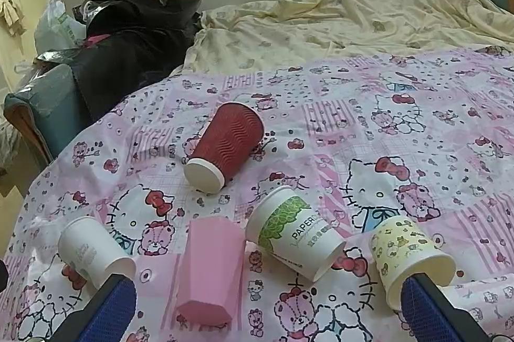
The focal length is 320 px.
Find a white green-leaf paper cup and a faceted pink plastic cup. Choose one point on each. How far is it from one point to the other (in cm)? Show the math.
White green-leaf paper cup: pixel (294, 238), depth ≈ 29.5 cm
Faceted pink plastic cup: pixel (209, 275), depth ≈ 28.1 cm
Gap across the image ≈ 8.4 cm
Depth gap = 29.5 − 28.1 = 1.4 cm
Total distance = √(gap across the image² + depth gap²) = √(8.4² + 1.4²) = 8.5 cm
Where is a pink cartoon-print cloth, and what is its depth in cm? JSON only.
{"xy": [465, 151], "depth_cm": 41.4}
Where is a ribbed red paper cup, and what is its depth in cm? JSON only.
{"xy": [224, 147], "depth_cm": 44.7}
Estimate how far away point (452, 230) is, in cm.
31.5
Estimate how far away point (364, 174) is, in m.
0.428
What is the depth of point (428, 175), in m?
0.391
